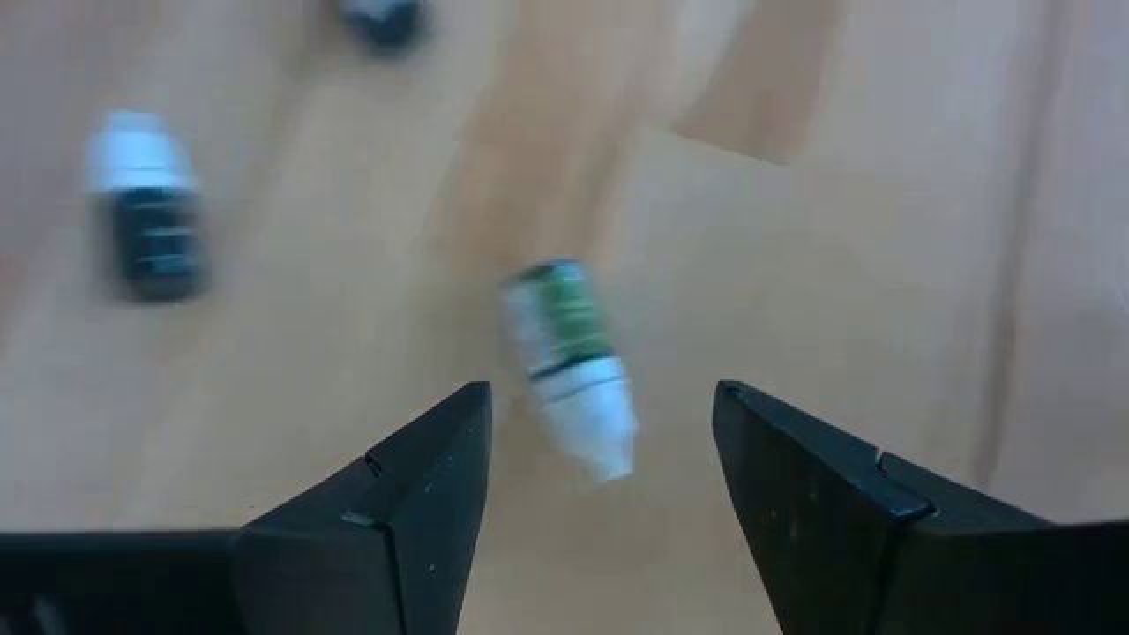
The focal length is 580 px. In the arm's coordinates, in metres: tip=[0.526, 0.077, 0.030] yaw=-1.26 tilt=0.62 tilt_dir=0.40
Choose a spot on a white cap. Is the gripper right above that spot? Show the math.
White cap: at (591, 417)
Spot straight below the gripper: (614, 421)
Gap right in the picture ≈ -0.005 m
Gap up in the picture ≈ 0.001 m
Picture right, in the arm's axes = (cos(yaw), sin(yaw)) = (cos(-1.26), sin(-1.26)) = (0.306, -0.952)
Picture up, in the arm's axes = (-sin(yaw), cos(yaw)) = (0.952, 0.306)
Move = gap right · picture right + gap up · picture up = -0.005 · (0.306, -0.952) + 0.001 · (0.952, 0.306) = (-0.001, 0.005) m
Target = tip + move = (0.526, 0.077) + (-0.001, 0.005) = (0.525, 0.082) m
Length of the move = √((-0.001)² + 0.005²) = 0.005 m
Lined up (within 0.02 m)? 0.005 < 0.02, so yes
